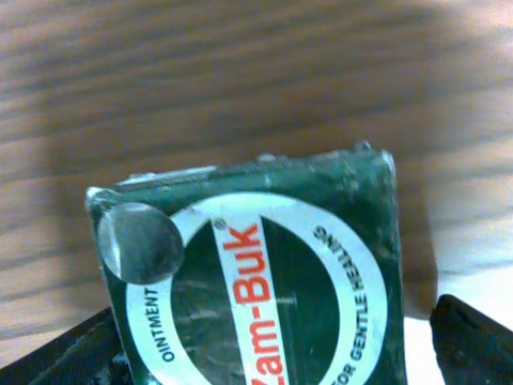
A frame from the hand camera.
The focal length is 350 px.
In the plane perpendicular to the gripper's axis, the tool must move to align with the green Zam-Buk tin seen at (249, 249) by 0.6 cm left and 3.4 cm up.
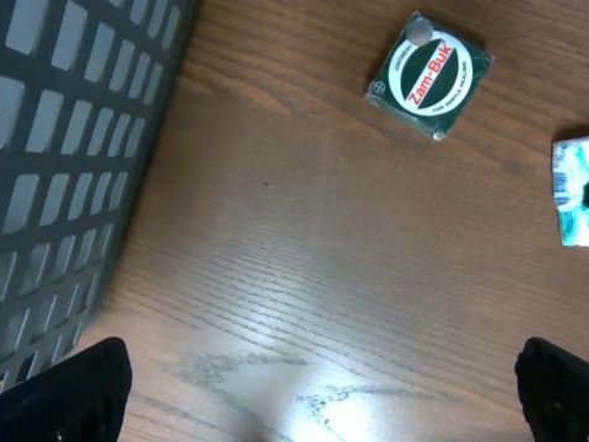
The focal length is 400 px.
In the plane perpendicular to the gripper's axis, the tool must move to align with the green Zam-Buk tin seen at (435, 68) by 7.7 cm right and 4.8 cm up.
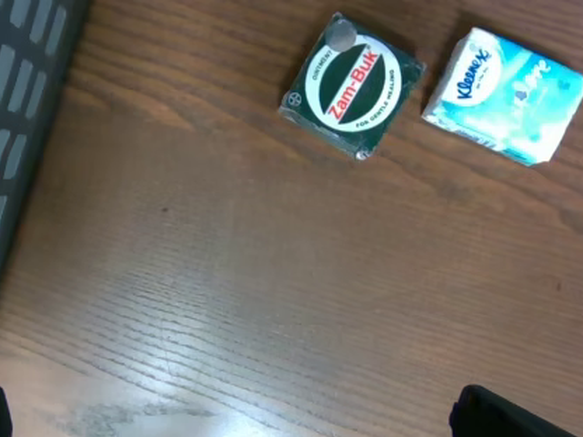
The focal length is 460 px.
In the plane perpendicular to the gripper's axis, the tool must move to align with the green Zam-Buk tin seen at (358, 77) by 7.7 cm right and 4.8 cm up.
